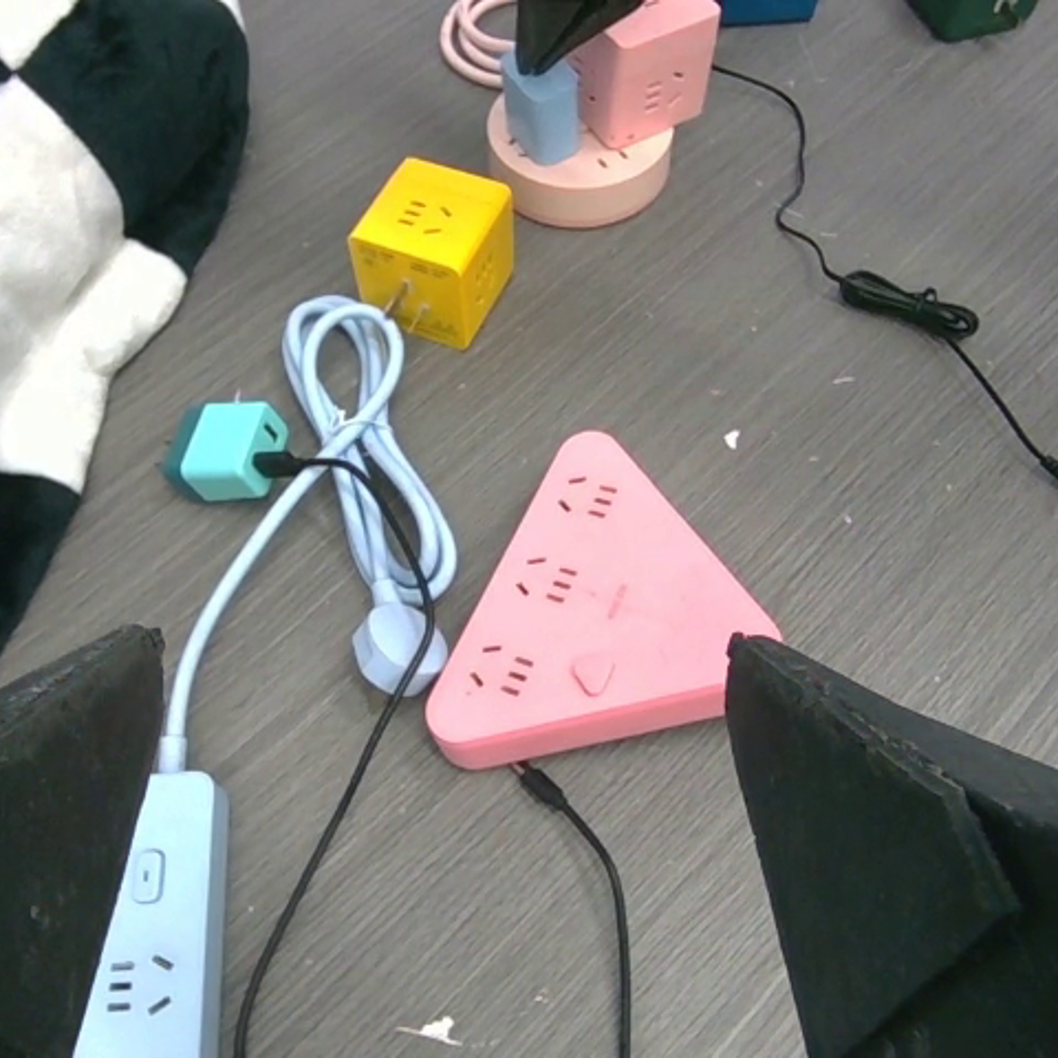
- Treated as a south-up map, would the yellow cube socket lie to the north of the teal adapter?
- No
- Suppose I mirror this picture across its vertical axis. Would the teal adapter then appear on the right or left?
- Right
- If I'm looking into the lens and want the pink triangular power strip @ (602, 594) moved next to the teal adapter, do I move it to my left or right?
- Right
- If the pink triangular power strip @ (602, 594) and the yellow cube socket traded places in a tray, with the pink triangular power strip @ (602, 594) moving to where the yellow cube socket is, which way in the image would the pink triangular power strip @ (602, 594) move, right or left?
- Left
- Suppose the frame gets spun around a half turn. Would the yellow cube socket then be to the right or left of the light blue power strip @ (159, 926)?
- Left
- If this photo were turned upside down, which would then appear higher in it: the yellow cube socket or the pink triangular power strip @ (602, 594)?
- The pink triangular power strip
